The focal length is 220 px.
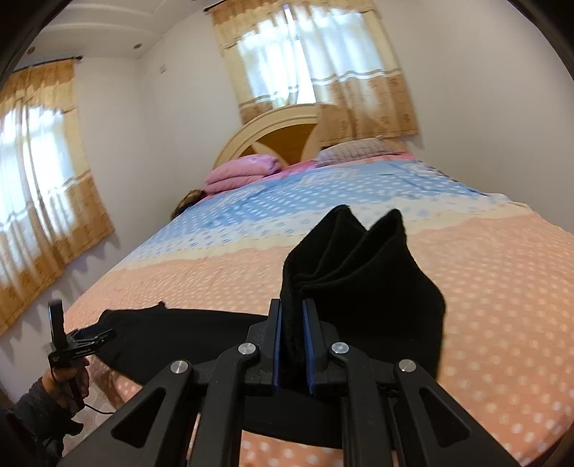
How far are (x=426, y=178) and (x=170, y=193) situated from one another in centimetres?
248.3

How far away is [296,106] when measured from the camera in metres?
1.598

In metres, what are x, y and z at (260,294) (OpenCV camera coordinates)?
(-0.046, 0.077, 0.354)

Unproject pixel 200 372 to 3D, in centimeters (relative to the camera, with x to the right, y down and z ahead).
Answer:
(-3.3, 4.6, 6.7)

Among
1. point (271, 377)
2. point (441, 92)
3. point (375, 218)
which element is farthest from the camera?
point (441, 92)

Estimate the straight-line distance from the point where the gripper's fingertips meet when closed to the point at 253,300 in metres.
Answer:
0.228

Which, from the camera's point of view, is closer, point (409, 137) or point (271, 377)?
point (271, 377)

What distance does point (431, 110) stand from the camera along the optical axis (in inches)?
52.66

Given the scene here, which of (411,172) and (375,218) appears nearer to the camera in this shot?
(375,218)

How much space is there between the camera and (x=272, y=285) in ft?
1.223

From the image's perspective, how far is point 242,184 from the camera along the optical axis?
1.577m

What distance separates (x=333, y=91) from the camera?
1432mm

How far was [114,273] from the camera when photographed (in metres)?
0.752

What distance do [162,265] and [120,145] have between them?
1873 mm

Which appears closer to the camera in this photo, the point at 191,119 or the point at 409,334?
the point at 409,334

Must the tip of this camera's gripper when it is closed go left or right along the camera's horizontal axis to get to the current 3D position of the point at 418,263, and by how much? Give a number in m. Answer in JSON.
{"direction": "right", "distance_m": 0.200}

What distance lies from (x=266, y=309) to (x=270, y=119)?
1.850m

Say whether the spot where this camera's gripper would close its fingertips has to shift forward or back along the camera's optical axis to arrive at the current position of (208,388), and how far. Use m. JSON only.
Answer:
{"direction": "back", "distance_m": 0.072}

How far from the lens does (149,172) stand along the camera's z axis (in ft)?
6.387

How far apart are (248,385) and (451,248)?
36.6cm

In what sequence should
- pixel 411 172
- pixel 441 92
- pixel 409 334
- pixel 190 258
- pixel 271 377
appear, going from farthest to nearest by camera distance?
pixel 441 92
pixel 411 172
pixel 190 258
pixel 409 334
pixel 271 377

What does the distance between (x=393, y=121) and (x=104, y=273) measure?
107.76 inches

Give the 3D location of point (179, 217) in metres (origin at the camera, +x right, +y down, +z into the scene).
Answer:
(-0.715, -0.200, 1.314)

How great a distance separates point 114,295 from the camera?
1.820 feet

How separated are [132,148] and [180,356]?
237.9 centimetres

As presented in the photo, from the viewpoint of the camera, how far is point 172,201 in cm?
227.8

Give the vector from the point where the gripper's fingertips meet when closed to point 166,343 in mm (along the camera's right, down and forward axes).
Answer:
(-191, 112, 152)
